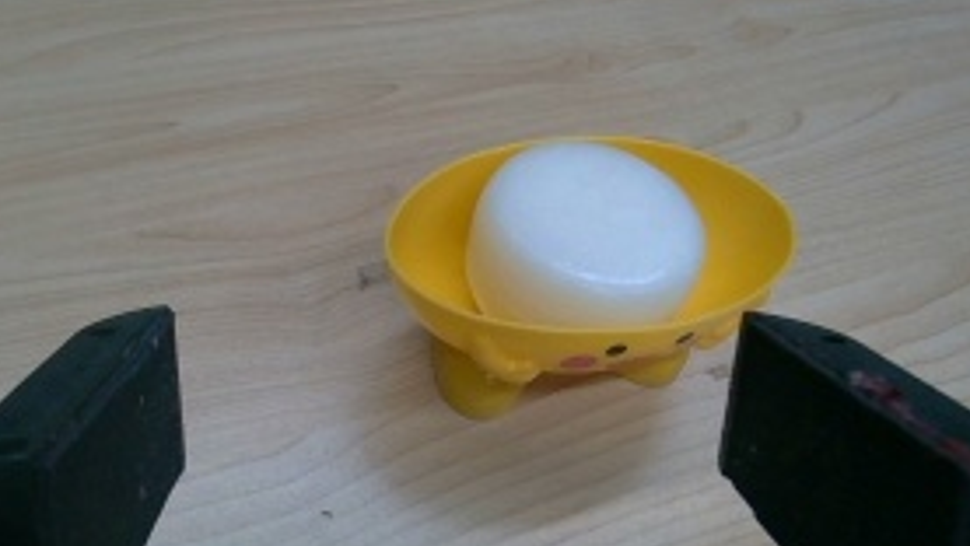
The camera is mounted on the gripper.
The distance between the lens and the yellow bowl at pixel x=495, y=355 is 20.5 centimetres.
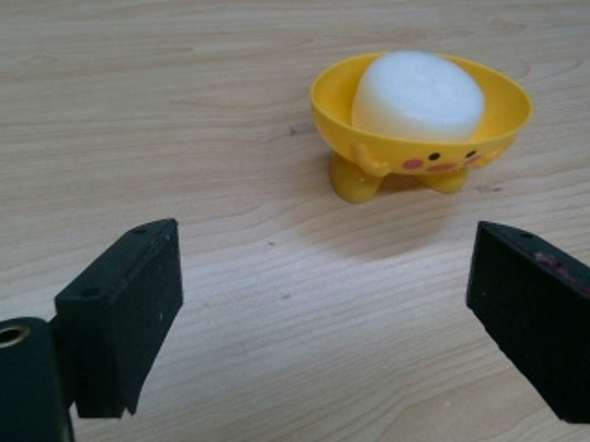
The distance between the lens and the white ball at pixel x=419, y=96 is 19.6 centimetres.
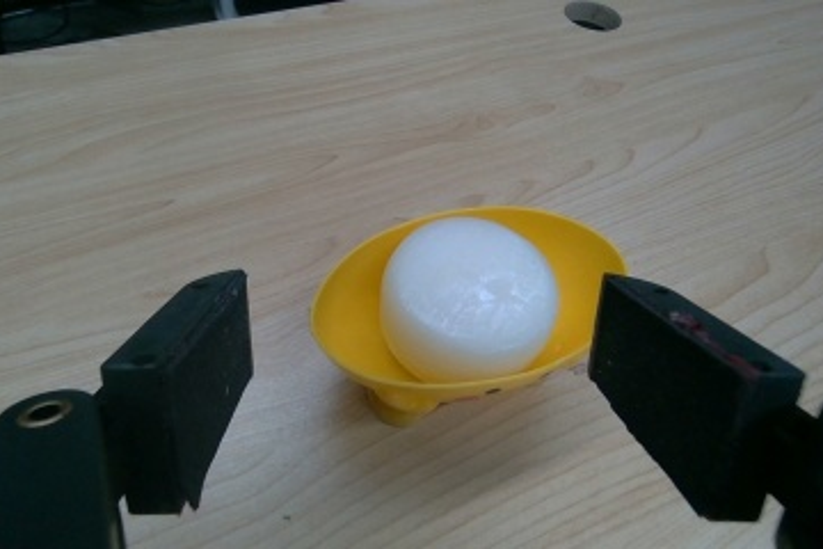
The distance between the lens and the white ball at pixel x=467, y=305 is 17.2 centimetres.
